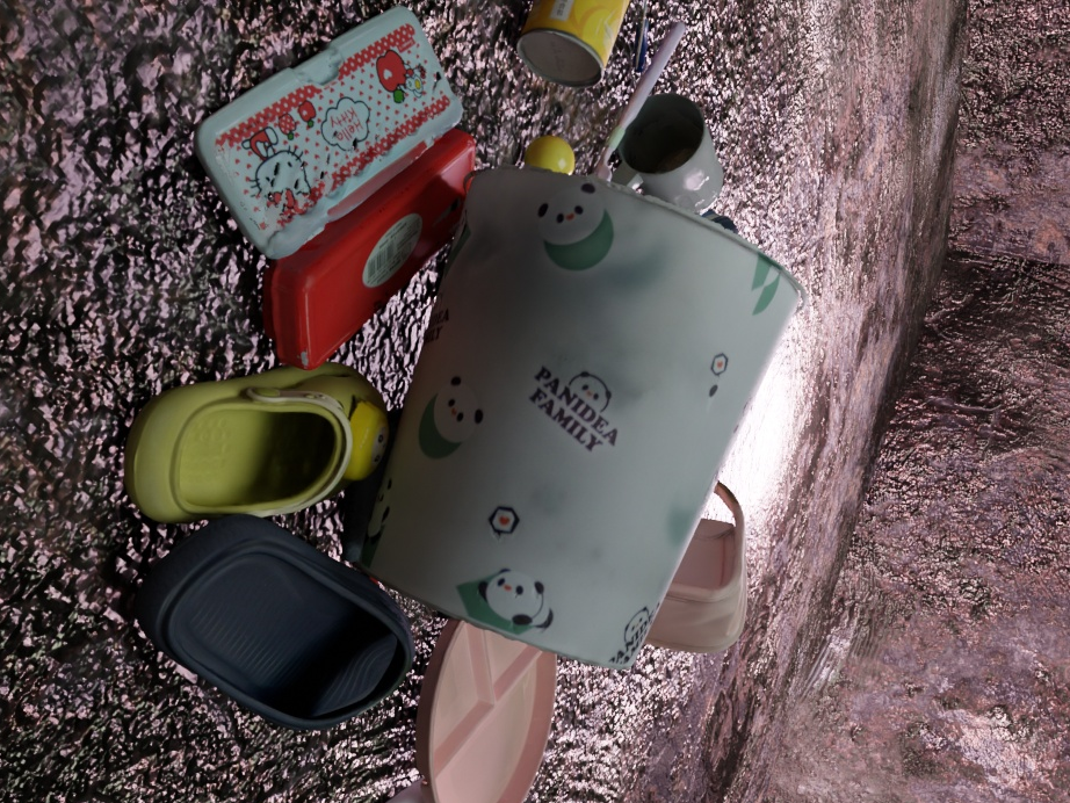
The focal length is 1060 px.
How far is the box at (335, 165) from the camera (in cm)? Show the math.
Edges: (272, 75), (388, 301)
Physical size across the line of sight ≈ 15.0 cm
Size in the image = √((388 − 272)² + (301 − 75)²) = 254 px
Distance = focal length × physical size ÷ size in the image = 1060 × 15.0 ÷ 254 = 62.6 cm
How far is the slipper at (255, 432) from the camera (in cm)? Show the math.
Edges: (124, 471), (387, 421)
Physical size across the line of sight ≈ 15.1 cm
Size in the image = √((387 − 124)² + (471 − 421)²) = 268 px
Distance = focal length × physical size ÷ size in the image = 1060 × 15.1 ÷ 268 = 59.7 cm
